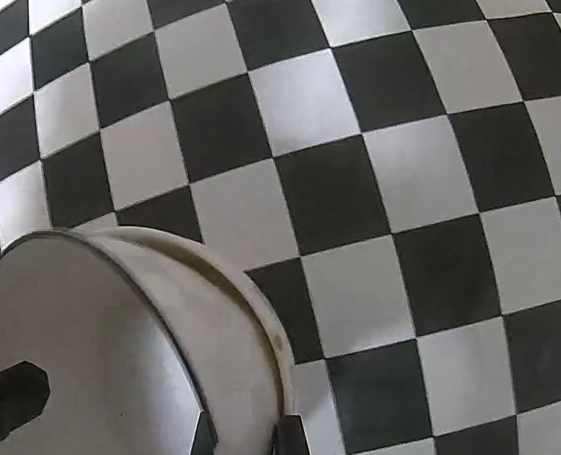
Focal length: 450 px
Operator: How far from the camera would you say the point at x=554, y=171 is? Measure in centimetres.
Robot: ~16.4 cm
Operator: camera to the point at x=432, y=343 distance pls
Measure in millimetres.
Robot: ~166 mm
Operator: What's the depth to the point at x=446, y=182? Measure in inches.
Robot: ~6.8 in
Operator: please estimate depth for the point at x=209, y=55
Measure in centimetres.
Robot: ~19.3 cm
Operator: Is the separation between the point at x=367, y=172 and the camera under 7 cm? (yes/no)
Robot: No
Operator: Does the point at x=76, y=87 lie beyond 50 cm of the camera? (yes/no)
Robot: No
